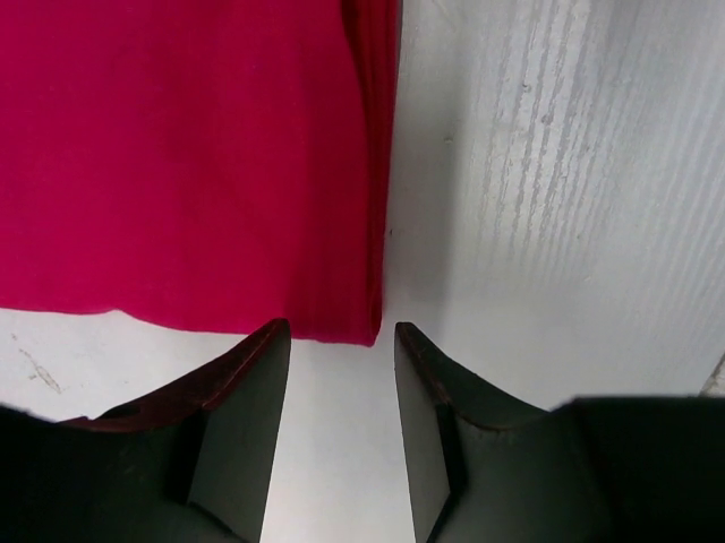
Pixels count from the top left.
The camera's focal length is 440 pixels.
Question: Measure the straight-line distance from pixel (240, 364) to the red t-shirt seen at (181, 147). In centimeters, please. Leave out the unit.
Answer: 8.0

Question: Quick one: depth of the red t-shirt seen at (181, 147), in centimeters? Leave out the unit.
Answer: 14.2

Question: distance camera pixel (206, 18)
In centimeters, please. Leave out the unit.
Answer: 12.1

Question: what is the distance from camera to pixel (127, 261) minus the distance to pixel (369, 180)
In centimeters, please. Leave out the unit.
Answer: 3.0

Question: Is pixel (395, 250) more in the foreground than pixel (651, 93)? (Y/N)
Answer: N

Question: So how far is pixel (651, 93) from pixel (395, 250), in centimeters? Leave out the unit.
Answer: 8.5

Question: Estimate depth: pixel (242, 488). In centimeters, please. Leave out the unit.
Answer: 9.4

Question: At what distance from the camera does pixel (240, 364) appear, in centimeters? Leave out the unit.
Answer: 10.1

